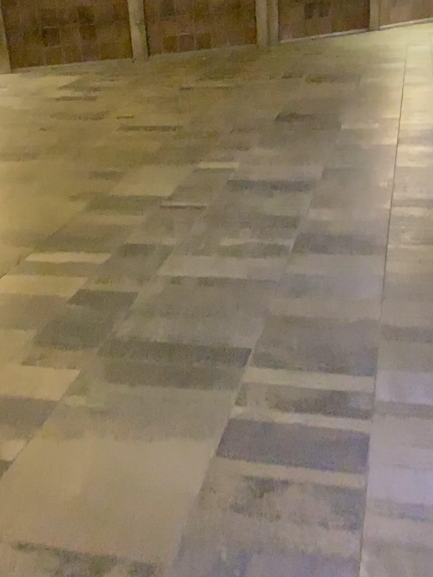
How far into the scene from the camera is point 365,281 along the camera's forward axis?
3286 millimetres

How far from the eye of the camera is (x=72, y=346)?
2.92 meters

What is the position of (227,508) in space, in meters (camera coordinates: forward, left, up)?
(2.04, -0.03, -0.60)

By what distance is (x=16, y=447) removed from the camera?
2342 millimetres

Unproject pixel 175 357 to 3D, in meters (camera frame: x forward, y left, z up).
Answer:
(2.81, 0.16, -0.26)

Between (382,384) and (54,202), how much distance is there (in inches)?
107

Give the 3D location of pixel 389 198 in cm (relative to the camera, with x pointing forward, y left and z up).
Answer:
(425, -100, 52)

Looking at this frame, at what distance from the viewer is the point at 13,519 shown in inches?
80.8

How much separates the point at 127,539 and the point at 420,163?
3.56 m

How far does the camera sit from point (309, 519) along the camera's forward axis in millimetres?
1990

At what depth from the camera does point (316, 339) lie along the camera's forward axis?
2853mm

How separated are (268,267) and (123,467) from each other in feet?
4.95

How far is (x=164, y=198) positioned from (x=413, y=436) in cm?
260

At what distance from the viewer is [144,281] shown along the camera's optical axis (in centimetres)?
344

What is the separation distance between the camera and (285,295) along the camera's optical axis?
10.6 feet

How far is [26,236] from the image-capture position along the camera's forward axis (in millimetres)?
4060
